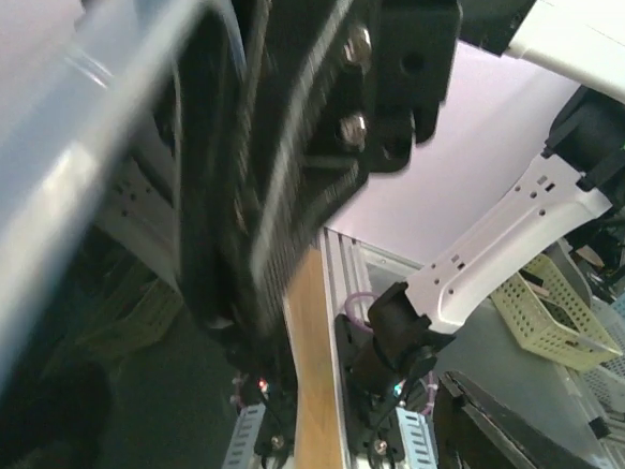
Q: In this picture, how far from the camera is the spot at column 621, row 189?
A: The camera sees the spot at column 621, row 189 at a depth of 334mm.
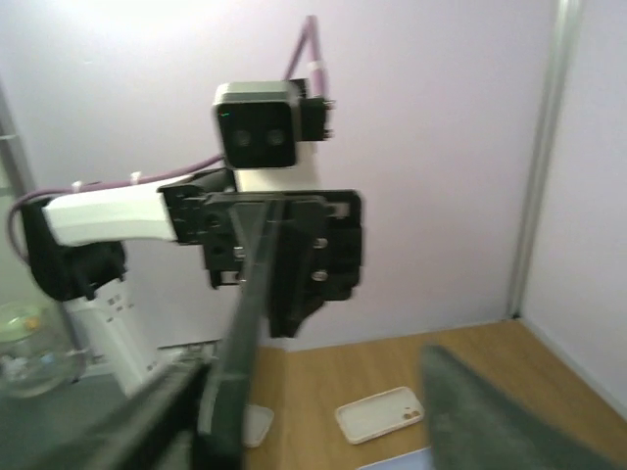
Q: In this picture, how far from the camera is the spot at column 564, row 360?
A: The camera sees the spot at column 564, row 360 at a depth of 779mm.
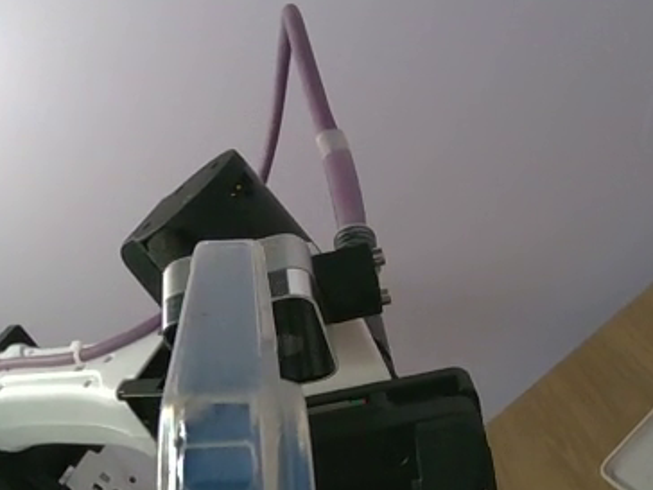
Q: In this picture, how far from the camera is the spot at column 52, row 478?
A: The camera sees the spot at column 52, row 478 at a depth of 490mm.
